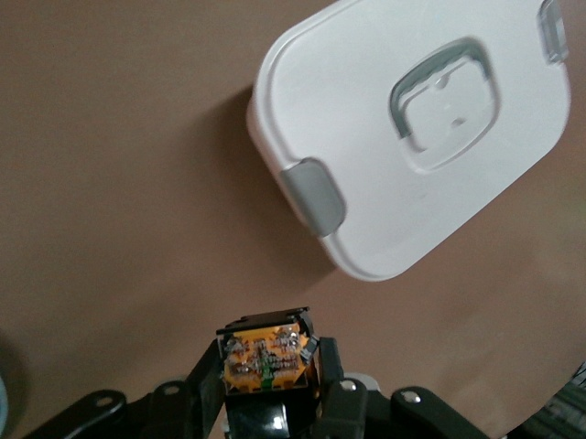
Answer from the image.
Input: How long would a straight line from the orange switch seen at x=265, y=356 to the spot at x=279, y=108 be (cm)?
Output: Roughly 19.1 cm in a straight line.
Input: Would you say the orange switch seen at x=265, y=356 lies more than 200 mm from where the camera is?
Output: no
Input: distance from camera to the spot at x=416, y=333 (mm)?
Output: Estimated at 564 mm.
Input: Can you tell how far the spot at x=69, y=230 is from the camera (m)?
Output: About 0.357 m from the camera.
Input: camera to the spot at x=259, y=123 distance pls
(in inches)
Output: Looks like 10.6 in.
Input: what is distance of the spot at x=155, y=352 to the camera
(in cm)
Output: 41.1 cm.
